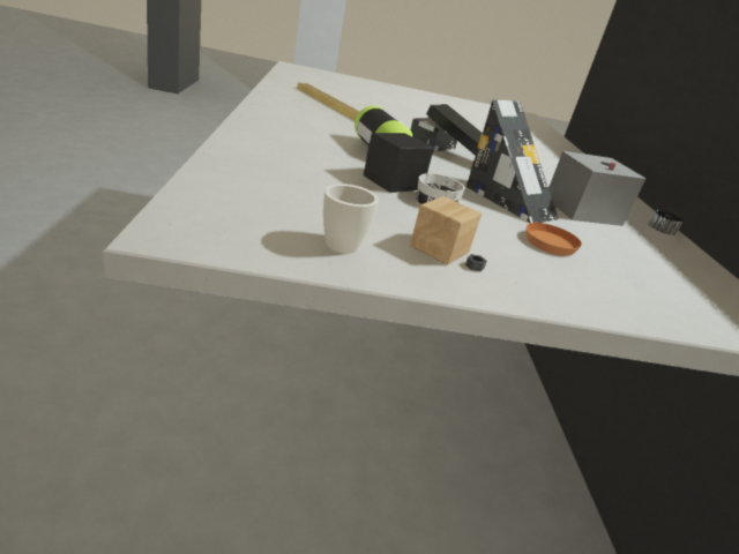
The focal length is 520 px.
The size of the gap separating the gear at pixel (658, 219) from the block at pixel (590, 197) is 2.2 inches.
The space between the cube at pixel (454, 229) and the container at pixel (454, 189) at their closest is 3.2 inches.
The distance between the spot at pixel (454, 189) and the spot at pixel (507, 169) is 3.2 inches.
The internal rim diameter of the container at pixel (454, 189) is 2.3 inches.
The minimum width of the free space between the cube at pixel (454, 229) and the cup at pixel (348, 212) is 2.0 inches.
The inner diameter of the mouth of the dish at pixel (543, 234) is 2.7 inches.
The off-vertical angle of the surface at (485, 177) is 0 deg.
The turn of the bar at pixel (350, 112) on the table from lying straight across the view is 54 deg.
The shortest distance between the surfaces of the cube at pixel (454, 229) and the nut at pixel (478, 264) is 0.4 inches.
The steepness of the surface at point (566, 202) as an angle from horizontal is 90 deg.
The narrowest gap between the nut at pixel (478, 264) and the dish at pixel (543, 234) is 4.4 inches.
